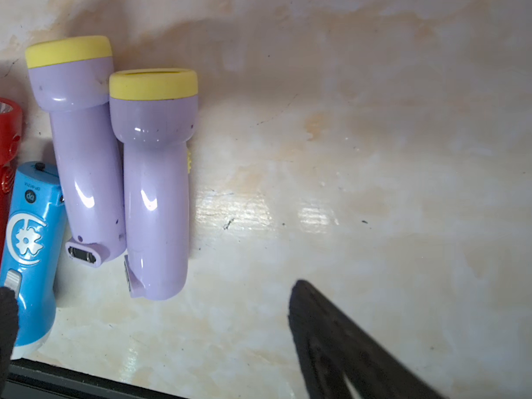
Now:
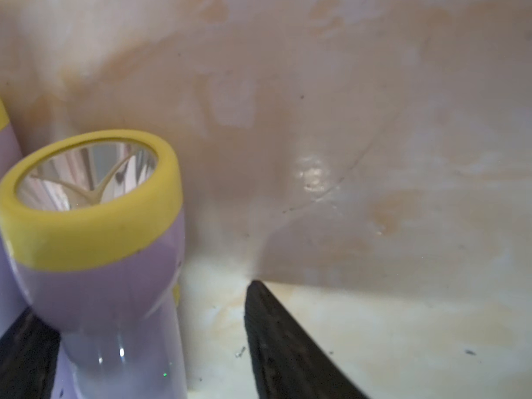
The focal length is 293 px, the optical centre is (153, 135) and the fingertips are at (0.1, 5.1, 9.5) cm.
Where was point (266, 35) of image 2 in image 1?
[252, 22]
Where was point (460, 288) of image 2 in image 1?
[355, 174]
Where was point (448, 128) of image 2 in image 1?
[343, 77]
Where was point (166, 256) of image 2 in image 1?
[188, 110]
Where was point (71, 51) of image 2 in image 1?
[149, 24]
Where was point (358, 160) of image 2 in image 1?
[297, 93]
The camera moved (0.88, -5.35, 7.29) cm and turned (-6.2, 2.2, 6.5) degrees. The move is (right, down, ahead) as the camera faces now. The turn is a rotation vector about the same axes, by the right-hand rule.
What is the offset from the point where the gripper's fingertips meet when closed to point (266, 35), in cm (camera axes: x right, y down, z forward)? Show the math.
Same point in image 1: (252, 22)
Lens distortion: small, but non-square pixels can throw off triangulation
Estimated depth ≈ 8.0 cm
Right of the camera ≈ 3.1 cm
Down from the camera ≈ -2.5 cm
From the fingertips = (right, down, depth) - fingertips = (3.1, -2.5, 8.0) - (0.1, 5.1, 9.5) = (3.0, -7.6, -1.5) cm
If I closed now, would that point be between the fingertips? no
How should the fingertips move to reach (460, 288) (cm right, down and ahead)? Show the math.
Same point in image 1: (355, 174)
Lens distortion: small
Corrected for the turn = (355, 174) rotated by (6.2, -2.2, -6.5) degrees = (339, 120)
Parallax in y = 120 - 288 = -168 px
Pixels from centre = 120 - 135 = -15 px
Depth = (focal length × move down - pixels from centre × move ahead) / parallax = (293 × (-5.35) - (-15) × 7.29) / (-168) = (-1567.55 - (-109.35)) / (-168) = -1458.2 / (-168) = 8.7 cm
Right of the camera ≈ 9.1 cm
Down from the camera ≈ 4.3 cm
From the fingertips = (right, down, depth) - fingertips = (9.1, 4.3, 8.7) - (0.1, 5.1, 9.5) = (9.0, -0.8, -0.8) cm
If I closed now, would that point be between the fingertips? no
